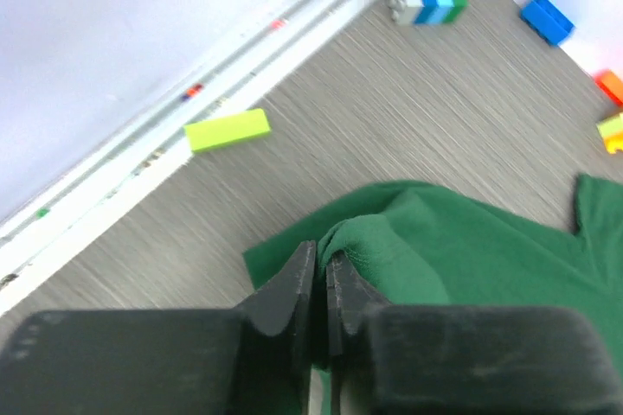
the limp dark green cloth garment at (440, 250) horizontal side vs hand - right
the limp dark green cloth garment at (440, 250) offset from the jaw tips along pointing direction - 0.129 metres
